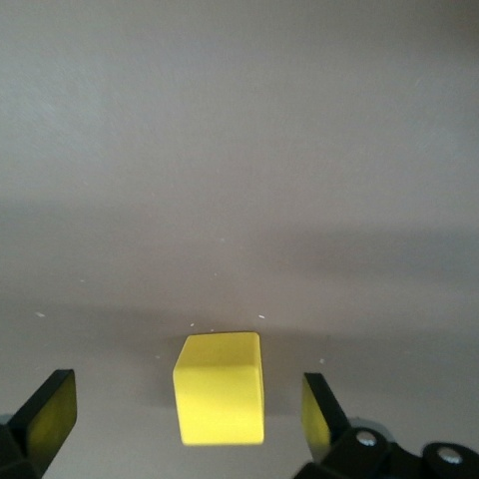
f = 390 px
Is the cube at (219,401) less than 10 centimetres from the gripper's fingertips? (Y/N)
=> Y
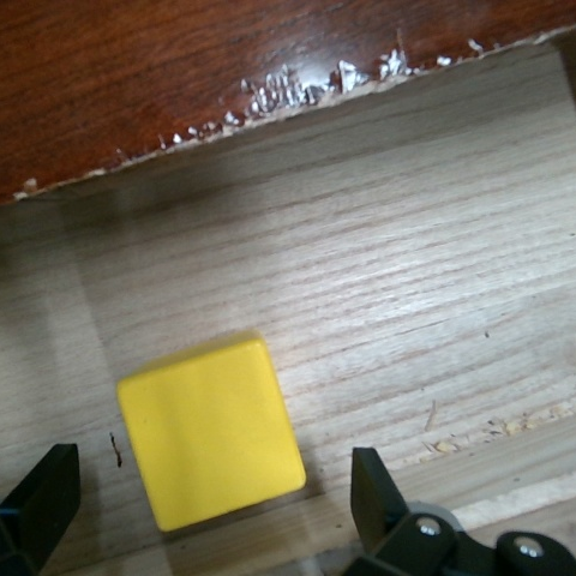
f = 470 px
Is the block at (211,432) less than 4 centimetres from the gripper's fingertips? (Y/N)
=> Y
